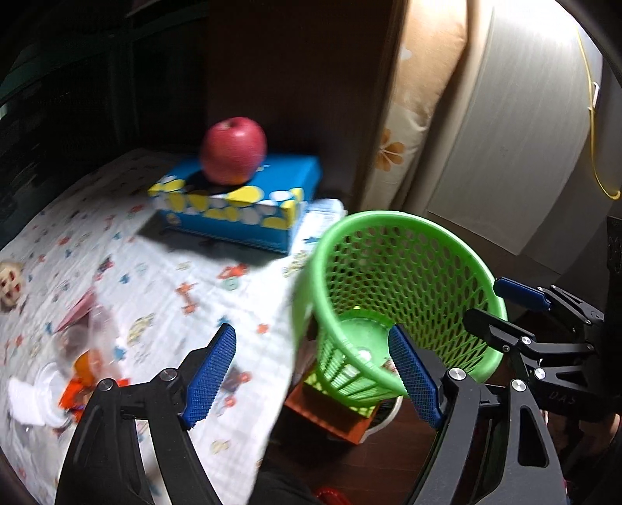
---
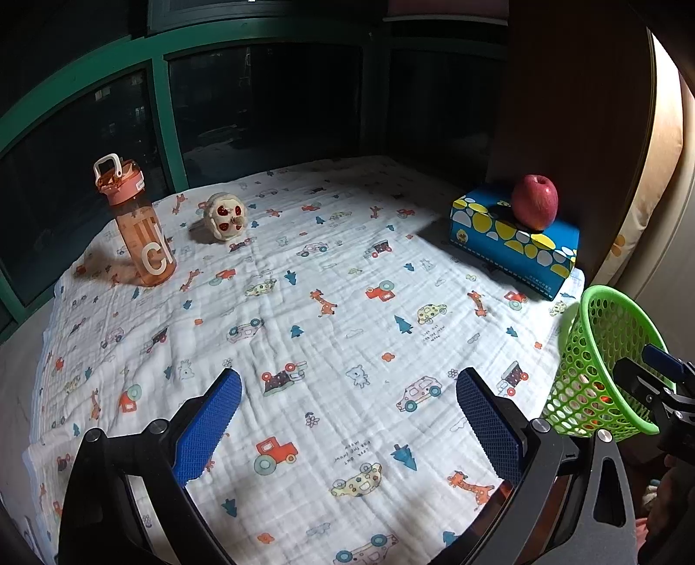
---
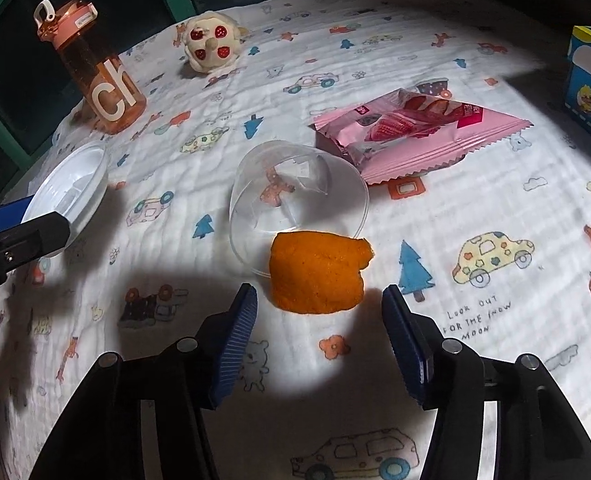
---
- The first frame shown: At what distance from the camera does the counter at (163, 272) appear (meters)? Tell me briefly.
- The camera is 0.292 metres from the counter at (163, 272).
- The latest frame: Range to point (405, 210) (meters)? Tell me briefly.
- Around 0.146 metres.
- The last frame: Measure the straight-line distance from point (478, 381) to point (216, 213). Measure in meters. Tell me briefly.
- It comes to 0.170 metres.
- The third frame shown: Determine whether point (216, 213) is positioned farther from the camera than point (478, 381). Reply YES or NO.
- YES.
